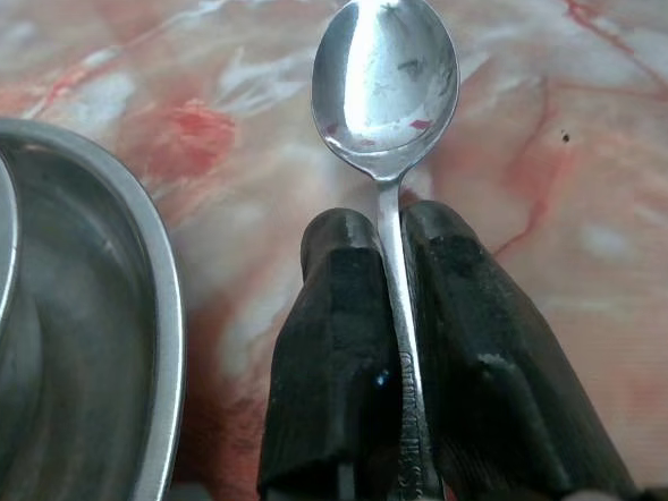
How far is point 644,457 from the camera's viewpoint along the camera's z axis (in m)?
0.092

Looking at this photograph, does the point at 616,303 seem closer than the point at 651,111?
Yes

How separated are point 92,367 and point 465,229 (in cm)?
10.1

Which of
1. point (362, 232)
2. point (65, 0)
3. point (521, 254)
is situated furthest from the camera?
point (65, 0)

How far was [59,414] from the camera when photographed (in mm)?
112

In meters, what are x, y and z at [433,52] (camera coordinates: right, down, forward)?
(0.026, -0.052, 0.117)

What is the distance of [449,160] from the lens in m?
0.142

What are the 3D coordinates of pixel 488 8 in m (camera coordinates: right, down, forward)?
(0.065, -0.103, 0.188)

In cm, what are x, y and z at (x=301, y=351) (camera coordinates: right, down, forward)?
(-0.5, 1.4, 6.2)

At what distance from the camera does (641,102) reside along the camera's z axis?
14.7 centimetres

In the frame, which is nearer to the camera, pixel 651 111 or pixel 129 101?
pixel 651 111

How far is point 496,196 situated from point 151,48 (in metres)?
0.174

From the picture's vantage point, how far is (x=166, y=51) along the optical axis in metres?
0.207

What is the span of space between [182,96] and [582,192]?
0.504 feet

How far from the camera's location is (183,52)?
0.670 ft

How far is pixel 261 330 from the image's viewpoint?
120 millimetres

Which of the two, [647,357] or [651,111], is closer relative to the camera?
[647,357]

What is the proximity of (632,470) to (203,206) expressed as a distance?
0.433 feet

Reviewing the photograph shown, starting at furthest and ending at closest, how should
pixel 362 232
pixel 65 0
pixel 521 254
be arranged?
pixel 65 0, pixel 521 254, pixel 362 232

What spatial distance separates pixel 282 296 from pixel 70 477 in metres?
0.063

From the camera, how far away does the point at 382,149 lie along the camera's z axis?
0.122 m

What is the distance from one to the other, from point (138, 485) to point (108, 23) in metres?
0.235

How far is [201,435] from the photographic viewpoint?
0.107 meters
